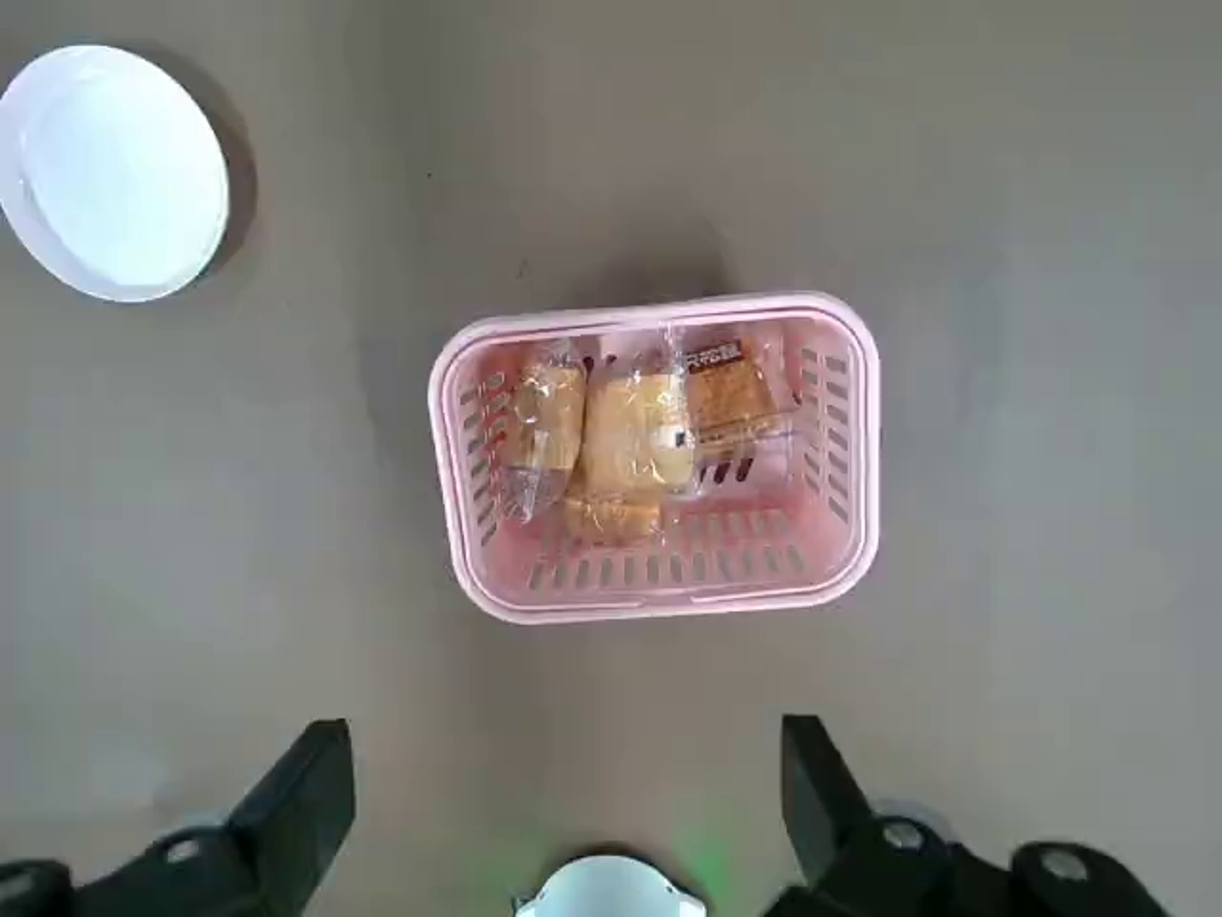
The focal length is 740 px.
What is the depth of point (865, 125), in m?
0.543
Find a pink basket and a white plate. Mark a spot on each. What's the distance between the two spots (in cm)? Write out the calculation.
Pink basket: at (778, 533), depth: about 56.0 cm
White plate: at (111, 161), depth: about 57.8 cm
Offset across the image: about 59.6 cm
Depth offset = 57.8 - 56.0 = 1.8 cm
Distance = sqrt(offset across the image^2 + depth offset^2) = sqrt(59.6^2 + 1.8^2) = 59.6 cm
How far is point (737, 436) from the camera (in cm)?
56.1
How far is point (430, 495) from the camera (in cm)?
63.5
